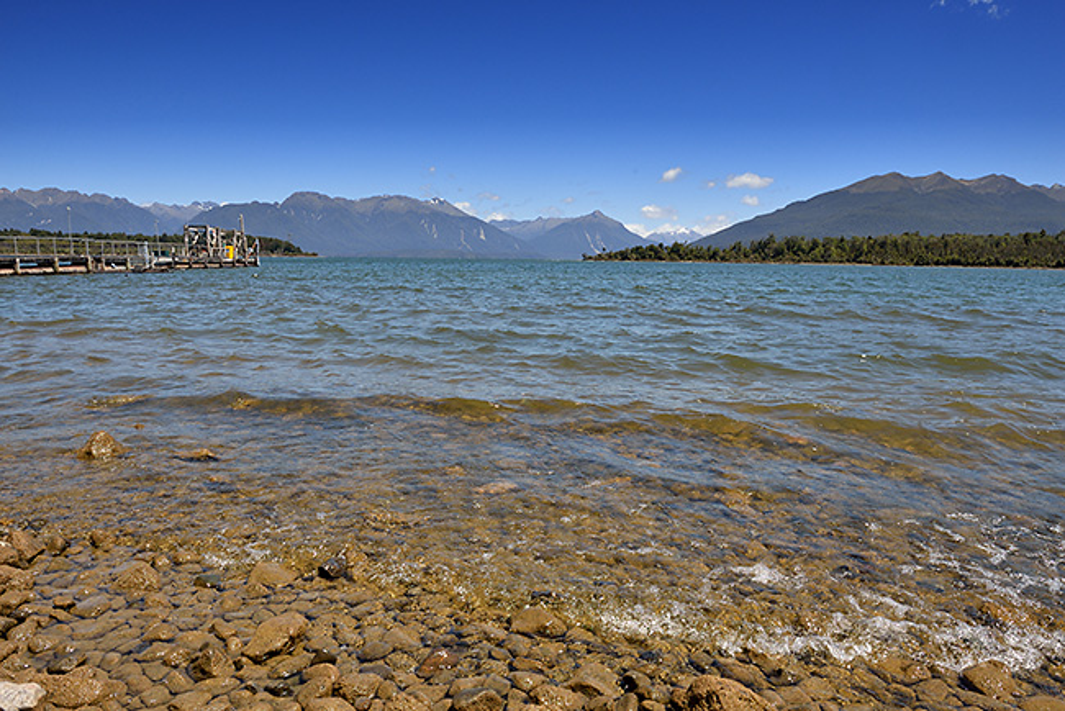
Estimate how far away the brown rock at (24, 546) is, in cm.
428.5
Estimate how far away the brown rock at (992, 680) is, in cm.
325.8
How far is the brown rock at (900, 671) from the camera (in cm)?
334.8
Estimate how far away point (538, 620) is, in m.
3.626
